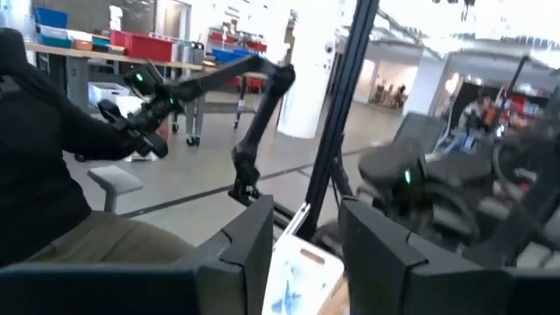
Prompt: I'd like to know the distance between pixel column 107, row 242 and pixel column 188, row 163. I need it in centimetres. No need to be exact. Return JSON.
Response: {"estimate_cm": 236}

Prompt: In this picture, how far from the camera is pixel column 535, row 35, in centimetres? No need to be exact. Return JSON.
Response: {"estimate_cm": 393}

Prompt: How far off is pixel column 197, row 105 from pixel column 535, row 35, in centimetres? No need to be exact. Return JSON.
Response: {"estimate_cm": 471}

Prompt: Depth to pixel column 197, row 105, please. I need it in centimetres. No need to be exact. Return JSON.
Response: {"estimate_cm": 337}

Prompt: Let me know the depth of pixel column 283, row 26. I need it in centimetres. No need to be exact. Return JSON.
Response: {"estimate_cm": 542}

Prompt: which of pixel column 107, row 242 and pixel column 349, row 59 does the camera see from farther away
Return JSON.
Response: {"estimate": "pixel column 107, row 242"}

